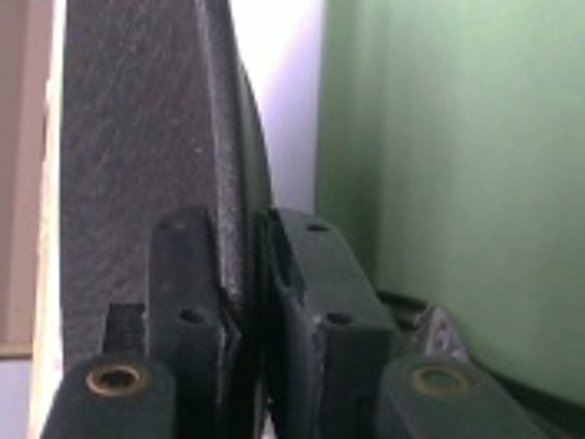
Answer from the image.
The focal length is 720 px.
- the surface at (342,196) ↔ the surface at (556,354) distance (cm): 9
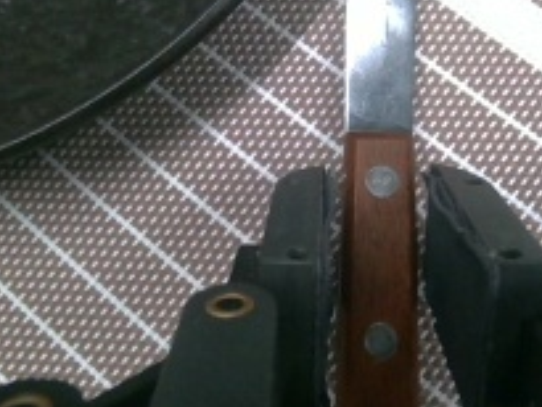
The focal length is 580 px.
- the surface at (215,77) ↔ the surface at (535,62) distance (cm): 7
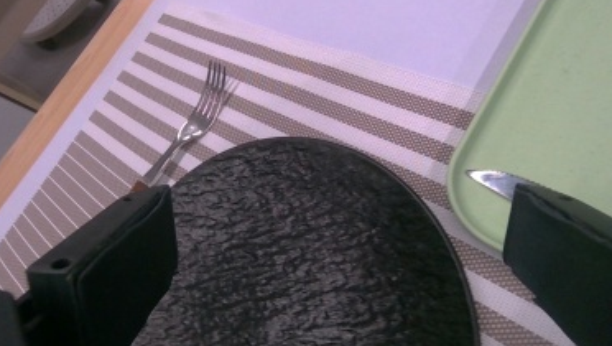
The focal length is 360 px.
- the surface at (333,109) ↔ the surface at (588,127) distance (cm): 14
